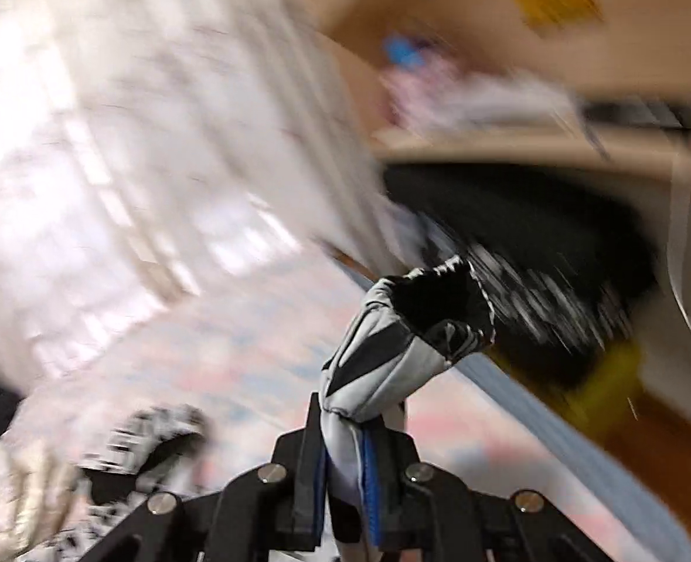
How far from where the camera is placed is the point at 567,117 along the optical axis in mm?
456

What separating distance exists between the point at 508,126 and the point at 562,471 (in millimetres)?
570

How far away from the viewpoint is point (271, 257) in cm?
125.1

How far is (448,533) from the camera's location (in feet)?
0.19

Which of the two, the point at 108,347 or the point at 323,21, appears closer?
the point at 323,21

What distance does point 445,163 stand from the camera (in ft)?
3.03

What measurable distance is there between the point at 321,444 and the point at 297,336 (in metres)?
0.64

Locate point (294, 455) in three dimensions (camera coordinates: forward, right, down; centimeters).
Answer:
(9.1, -1.4, 4.8)

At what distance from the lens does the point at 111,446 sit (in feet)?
1.80

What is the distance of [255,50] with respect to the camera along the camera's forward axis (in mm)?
1025

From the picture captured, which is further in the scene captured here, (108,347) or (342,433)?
(108,347)

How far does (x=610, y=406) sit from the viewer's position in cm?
68.9

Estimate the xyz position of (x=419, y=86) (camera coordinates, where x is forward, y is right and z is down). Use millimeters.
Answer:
(878, 202, -538)

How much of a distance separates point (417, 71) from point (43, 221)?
4.541 ft

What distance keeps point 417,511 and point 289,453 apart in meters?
0.04

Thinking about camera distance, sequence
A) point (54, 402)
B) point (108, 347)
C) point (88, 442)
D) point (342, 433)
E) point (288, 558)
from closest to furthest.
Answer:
point (342, 433) → point (288, 558) → point (88, 442) → point (54, 402) → point (108, 347)

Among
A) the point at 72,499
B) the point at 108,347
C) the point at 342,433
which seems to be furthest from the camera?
the point at 108,347

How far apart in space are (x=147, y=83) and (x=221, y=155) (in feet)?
1.33

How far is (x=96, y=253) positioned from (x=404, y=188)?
1131 mm

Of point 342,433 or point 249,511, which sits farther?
point 342,433

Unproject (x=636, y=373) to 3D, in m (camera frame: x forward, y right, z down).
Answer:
(0.696, 0.767, 0.224)

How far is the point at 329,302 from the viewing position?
79.3 cm

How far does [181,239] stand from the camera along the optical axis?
1.26m
